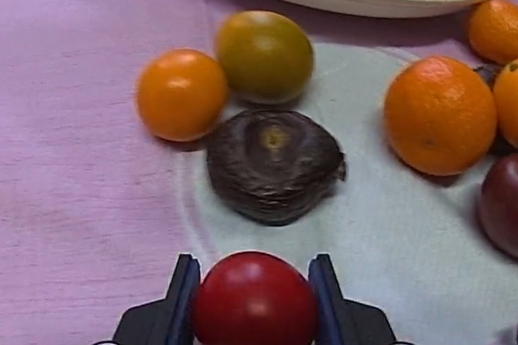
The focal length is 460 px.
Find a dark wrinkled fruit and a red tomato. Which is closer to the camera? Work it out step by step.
Dark wrinkled fruit: pixel (273, 162), depth ≈ 15.2 cm
Red tomato: pixel (256, 306), depth ≈ 9.8 cm
Comparison: 9.8 < 15.2
Closer to the camera: red tomato
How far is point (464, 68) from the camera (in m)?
0.158
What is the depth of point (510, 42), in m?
0.196
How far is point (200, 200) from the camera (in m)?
0.164
